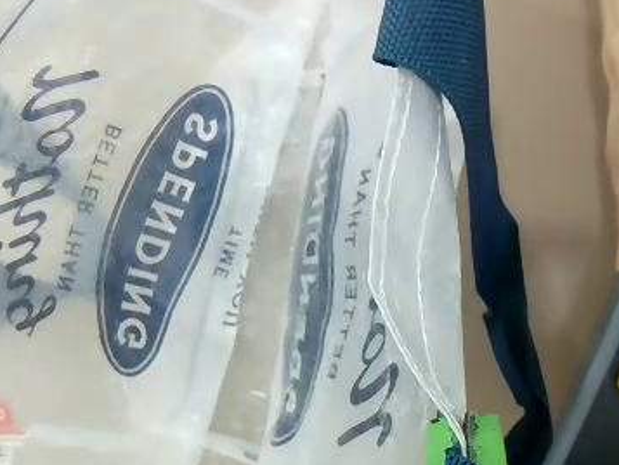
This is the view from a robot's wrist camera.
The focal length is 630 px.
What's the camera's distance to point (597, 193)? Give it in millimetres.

325mm

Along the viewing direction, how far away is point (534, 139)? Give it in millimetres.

338mm

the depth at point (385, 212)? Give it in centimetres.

12.7cm

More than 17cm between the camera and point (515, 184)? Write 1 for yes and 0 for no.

1

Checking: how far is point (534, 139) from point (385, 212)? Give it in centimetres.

24.3cm

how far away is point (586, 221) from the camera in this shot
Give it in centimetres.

32.3cm

